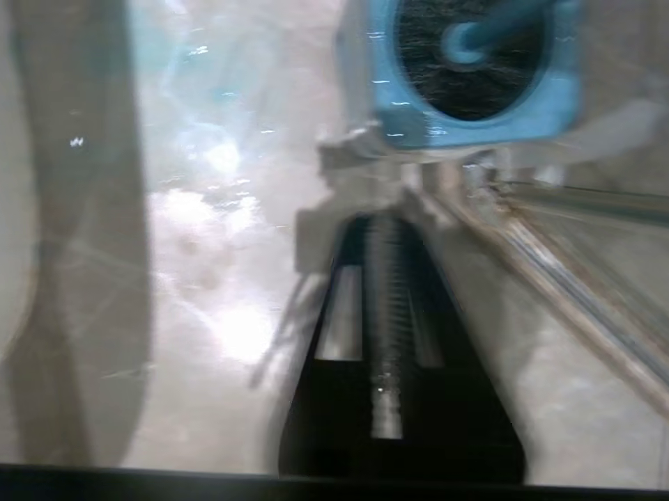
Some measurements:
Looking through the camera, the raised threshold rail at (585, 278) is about 0.393 meters away.
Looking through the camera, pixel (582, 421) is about 0.468 meters away.
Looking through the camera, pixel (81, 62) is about 0.345 meters away.
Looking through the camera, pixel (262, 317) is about 0.398 meters away.
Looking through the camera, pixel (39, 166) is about 0.355 meters away.
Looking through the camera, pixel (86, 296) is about 0.375 meters away.
